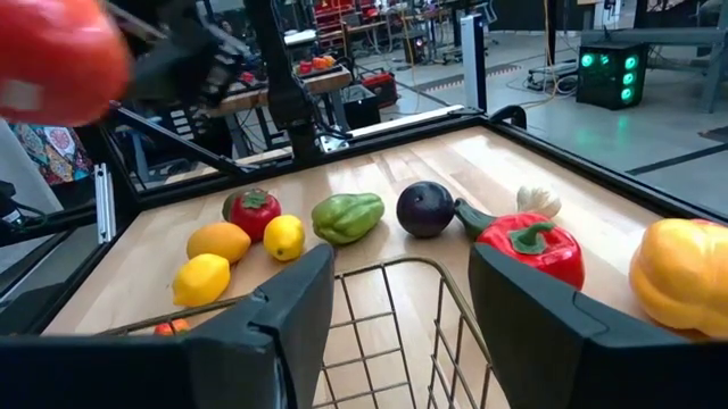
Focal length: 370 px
To reach the garlic in this image, which way should the yellow pepper at (678, 268) go vertically? -> up
in the photo, does the dark fruit at (425, 206) have to go down or up to get to the yellow pepper at (678, 268)? -> down
In camera depth, does carrying the dark fruit at (425, 206) to the yellow pepper at (678, 268) take it farther from the lens or closer to the lens? -> closer
quick depth q: does the yellow pepper at (678, 268) need to go farther from the cam or closer to the cam to get to the garlic? -> farther
